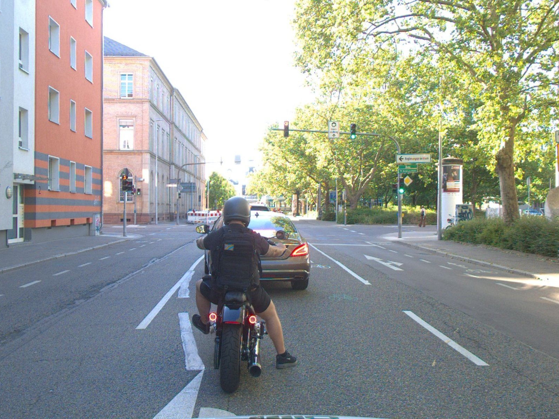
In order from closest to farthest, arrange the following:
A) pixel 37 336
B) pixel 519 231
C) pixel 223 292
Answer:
1. pixel 223 292
2. pixel 37 336
3. pixel 519 231

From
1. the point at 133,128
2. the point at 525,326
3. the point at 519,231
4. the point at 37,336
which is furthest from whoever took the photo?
the point at 133,128

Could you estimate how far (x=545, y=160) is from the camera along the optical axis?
71.7ft

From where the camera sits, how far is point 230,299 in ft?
16.8

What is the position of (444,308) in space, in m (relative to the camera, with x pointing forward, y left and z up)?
(8.99, -2.60, -1.48)

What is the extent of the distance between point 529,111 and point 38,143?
18.9 meters

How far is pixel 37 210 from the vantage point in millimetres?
21714

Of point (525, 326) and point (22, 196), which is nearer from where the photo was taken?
point (525, 326)

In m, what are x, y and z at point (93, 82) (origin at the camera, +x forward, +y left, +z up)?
(29.28, 9.73, 6.34)

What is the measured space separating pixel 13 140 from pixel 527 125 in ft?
72.2

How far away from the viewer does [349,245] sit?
24.1 m

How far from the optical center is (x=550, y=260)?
16496 millimetres

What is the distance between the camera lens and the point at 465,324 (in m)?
7.75

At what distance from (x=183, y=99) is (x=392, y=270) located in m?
54.3

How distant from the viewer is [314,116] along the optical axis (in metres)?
53.2

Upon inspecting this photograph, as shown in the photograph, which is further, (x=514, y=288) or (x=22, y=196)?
(x=22, y=196)

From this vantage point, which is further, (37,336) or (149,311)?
(149,311)

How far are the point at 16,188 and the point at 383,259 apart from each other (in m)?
13.8

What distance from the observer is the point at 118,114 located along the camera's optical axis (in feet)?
157

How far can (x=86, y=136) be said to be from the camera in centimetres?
2812

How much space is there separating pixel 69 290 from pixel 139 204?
125ft

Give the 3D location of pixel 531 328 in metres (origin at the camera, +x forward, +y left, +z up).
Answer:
(7.62, -3.35, -1.51)

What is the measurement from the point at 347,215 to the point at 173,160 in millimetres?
19428
